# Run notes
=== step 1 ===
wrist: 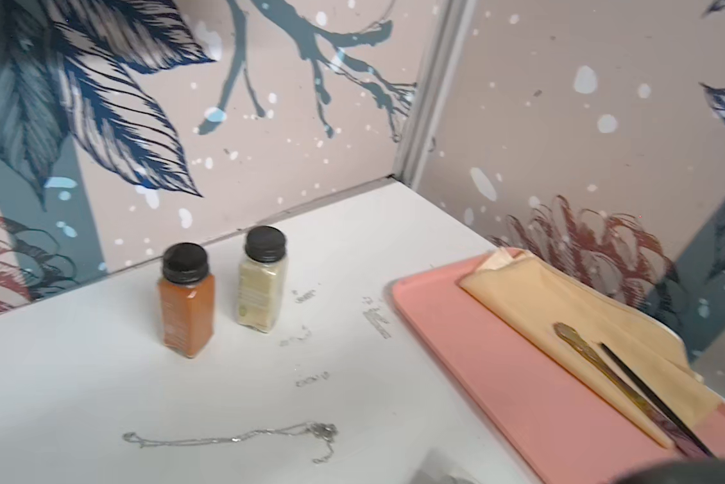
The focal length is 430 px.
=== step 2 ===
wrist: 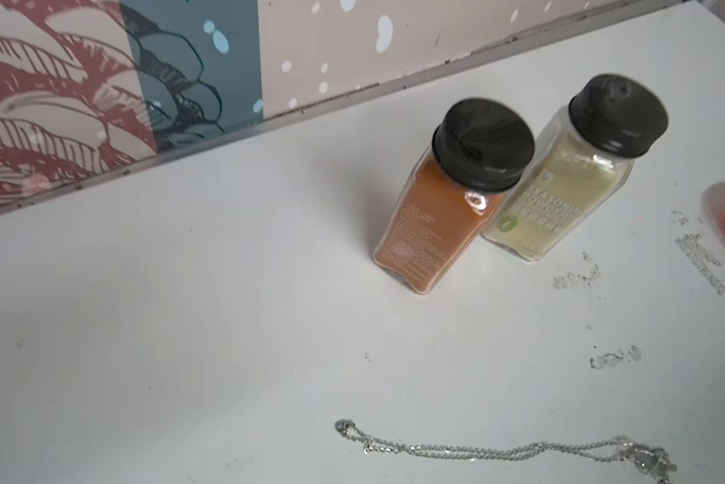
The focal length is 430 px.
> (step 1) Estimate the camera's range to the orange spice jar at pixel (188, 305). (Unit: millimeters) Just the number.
398
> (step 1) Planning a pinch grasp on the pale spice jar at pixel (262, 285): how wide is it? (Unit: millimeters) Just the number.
48
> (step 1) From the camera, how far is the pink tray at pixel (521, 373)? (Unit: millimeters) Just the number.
487
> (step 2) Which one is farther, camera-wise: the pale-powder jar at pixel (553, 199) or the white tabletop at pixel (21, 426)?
pale-powder jar
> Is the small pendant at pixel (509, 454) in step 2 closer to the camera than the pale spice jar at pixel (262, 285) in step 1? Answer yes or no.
yes
